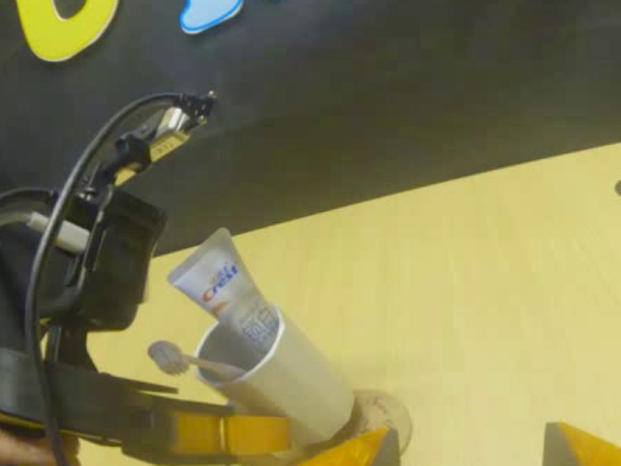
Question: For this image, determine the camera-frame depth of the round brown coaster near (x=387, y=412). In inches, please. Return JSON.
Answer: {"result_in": 12.0}

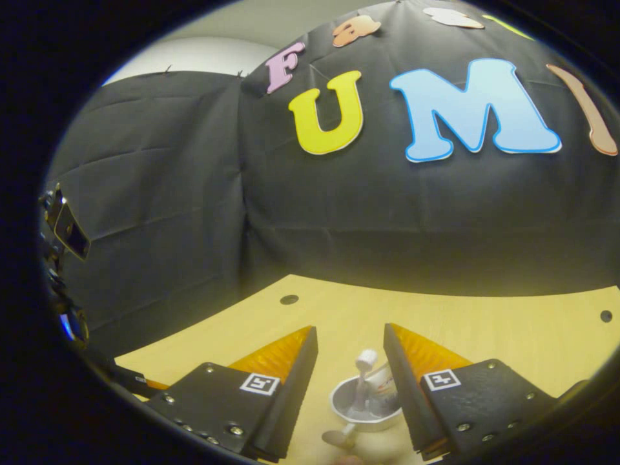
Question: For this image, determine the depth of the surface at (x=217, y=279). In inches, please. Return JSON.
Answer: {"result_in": 31.6}

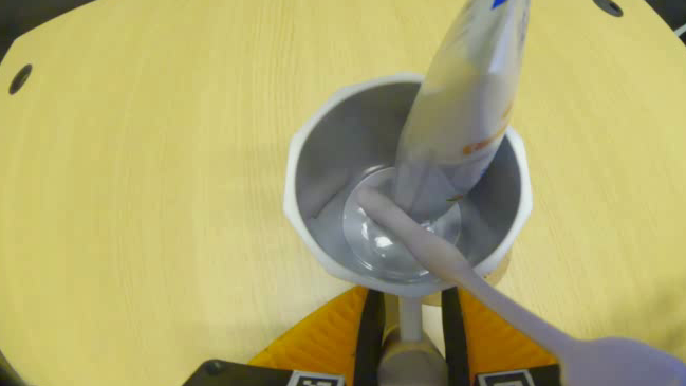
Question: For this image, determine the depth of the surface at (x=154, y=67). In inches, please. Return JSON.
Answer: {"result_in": 11.9}

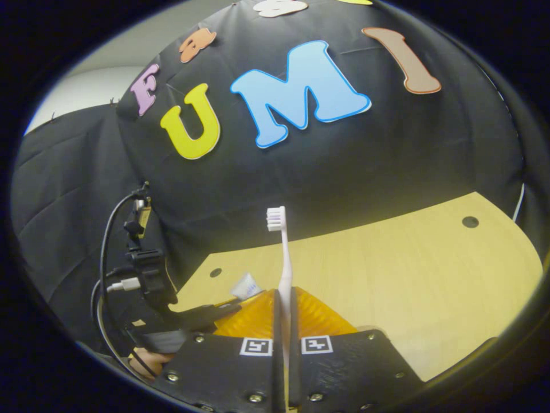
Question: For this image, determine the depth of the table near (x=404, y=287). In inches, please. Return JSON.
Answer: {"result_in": 10.1}

